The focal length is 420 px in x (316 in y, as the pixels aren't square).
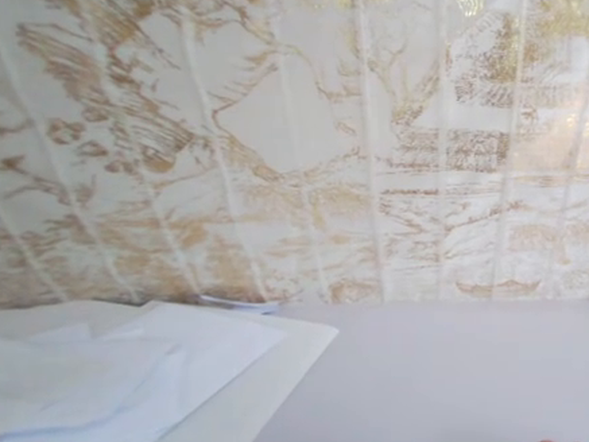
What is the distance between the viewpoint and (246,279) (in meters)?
0.57

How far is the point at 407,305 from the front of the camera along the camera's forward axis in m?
0.55

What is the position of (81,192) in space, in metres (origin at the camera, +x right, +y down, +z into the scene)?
(-0.173, -0.041, 0.533)

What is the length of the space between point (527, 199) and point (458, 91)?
0.17 meters

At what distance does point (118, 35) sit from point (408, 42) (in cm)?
21.9

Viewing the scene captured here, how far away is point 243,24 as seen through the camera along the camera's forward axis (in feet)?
1.21

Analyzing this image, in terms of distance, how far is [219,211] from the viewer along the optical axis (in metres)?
0.50

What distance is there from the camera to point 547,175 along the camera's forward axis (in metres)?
0.37

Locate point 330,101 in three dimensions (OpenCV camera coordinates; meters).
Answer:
(0.025, -0.136, 0.387)

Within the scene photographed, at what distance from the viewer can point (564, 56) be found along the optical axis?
28.6 cm

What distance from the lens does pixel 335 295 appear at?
57.3 centimetres

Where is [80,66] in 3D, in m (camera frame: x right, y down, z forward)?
(-0.151, -0.164, 0.437)

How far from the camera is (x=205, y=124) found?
1.455ft

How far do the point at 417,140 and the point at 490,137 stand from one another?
68mm

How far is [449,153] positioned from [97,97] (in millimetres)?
290

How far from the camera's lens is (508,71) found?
0.31m
